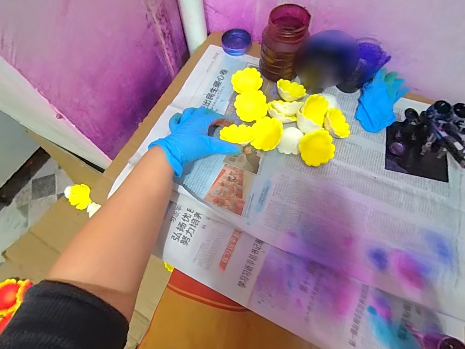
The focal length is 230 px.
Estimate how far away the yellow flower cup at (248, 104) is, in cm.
42.8
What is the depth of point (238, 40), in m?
0.494
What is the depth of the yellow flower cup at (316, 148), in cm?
38.9
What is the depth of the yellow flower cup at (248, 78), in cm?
45.1
